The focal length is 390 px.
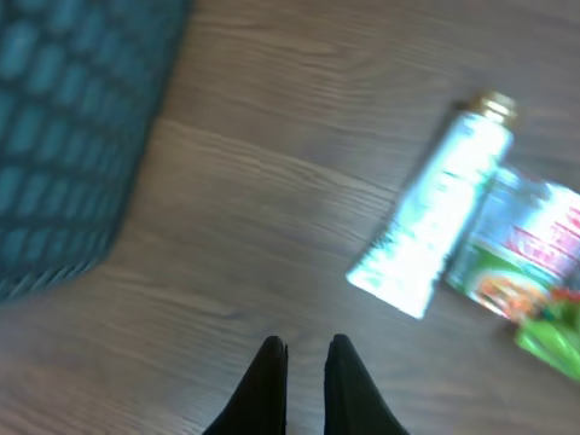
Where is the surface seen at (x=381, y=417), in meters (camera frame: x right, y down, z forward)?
(0.014, 0.030, 0.058)

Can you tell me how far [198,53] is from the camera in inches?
16.19

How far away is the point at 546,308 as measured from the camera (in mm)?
354

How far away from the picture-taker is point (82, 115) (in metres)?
0.269

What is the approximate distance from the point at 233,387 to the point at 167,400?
0.070 metres

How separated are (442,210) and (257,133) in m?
0.194

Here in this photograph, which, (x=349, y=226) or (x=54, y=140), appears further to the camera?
(x=349, y=226)

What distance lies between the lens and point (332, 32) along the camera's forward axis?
399 mm

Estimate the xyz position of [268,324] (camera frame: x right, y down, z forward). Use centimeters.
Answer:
(-2.1, 10.7, 39.2)

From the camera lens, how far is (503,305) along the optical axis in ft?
0.998

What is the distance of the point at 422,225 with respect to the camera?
351mm

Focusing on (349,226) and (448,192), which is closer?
(448,192)

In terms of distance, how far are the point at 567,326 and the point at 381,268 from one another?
0.168 metres

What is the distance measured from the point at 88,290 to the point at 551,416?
1.554ft

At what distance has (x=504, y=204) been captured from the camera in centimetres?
31.5

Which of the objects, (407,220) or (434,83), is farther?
(434,83)

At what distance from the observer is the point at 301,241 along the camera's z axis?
1.286 ft
